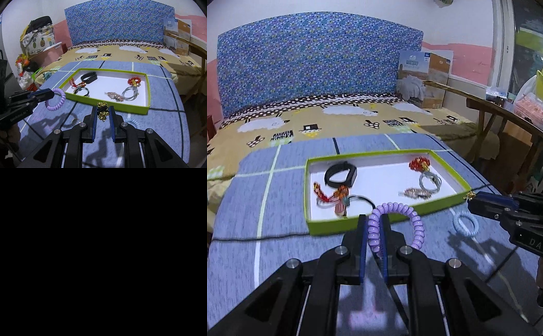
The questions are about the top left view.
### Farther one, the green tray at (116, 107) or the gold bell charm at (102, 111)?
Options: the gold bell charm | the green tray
the green tray

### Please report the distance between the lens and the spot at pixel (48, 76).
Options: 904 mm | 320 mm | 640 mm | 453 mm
640 mm

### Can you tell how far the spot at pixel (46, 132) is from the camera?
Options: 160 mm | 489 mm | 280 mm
160 mm

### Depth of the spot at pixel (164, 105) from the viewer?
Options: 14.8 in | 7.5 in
7.5 in

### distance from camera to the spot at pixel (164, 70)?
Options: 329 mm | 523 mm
329 mm

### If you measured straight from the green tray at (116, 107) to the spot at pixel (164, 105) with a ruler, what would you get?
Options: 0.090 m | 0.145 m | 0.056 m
0.145 m

